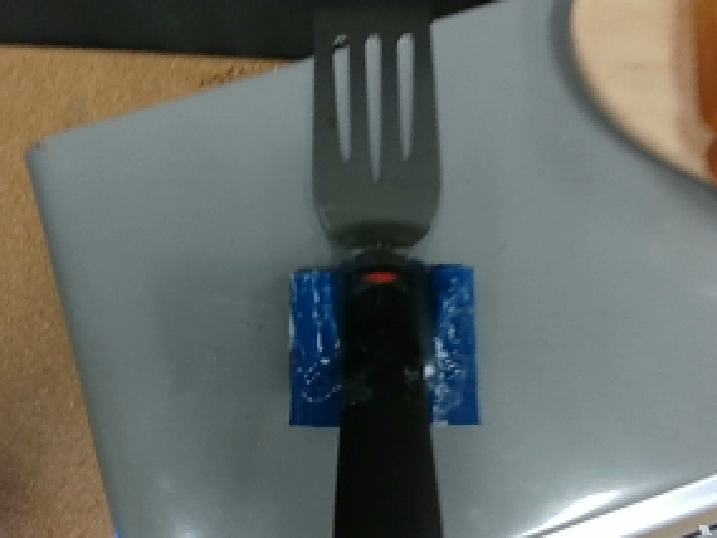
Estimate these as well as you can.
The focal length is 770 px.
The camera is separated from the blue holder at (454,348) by 7.8 inches.
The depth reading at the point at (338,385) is 7.7 inches.
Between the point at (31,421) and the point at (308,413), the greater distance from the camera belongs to the point at (31,421).
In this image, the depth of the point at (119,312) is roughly 9.8 inches.
